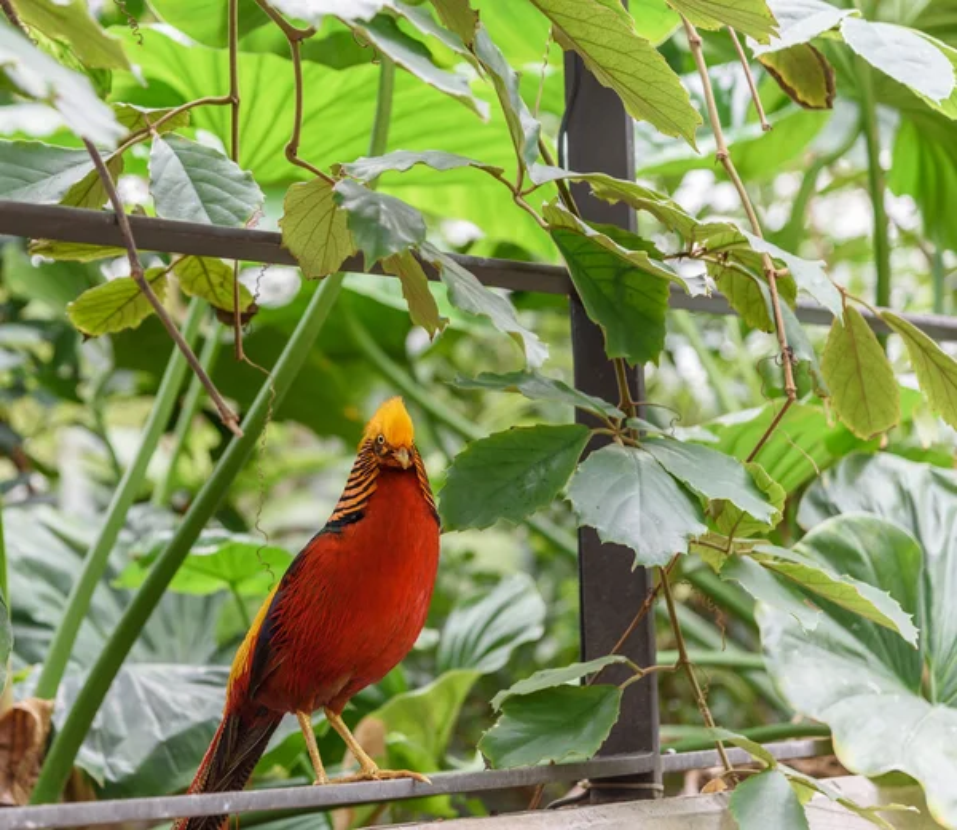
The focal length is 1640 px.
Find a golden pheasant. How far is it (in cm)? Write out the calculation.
Pixel: (334, 615)
Edge pixels: (219, 829), (410, 420)
Span in pixels = sqrt((410 - 219)^2 + (829 - 420)^2) = 451 px
Physical span ≈ 30.8 cm
Distance = focal length * physical span / span in pixels = 1640 * 30.8 / 451 = 112.0 cm
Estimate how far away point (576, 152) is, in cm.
127.6
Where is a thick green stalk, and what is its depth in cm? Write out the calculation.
Pixel: (179, 548)
Edge pixels: (31, 802), (342, 275)
Span in pixels = sqrt((342 - 31)^2 + (802 - 275)^2) = 612 px
Physical span ≈ 52.0 cm
Distance = focal length * physical span / span in pixels = 1640 * 52.0 / 612 = 139.3 cm
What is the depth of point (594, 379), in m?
1.240
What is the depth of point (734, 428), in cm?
164.7
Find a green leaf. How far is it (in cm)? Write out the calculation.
Pixel: (212, 565)
Edge pixels: (123, 569), (289, 564)
Span in pixels = sqrt((289 - 123)^2 + (569 - 564)^2) = 166 px
Physical span ≈ 16.2 cm
Distance = focal length * physical span / span in pixels = 1640 * 16.2 / 166 = 160.0 cm
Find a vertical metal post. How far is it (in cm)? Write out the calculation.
Pixel: (597, 377)
Edge pixels: (578, 58), (629, 798)
Span in pixels = sqrt((629 - 578)^2 + (798 - 58)^2) = 742 px
Physical span ≈ 55.2 cm
Distance = focal length * physical span / span in pixels = 1640 * 55.2 / 742 = 122.0 cm
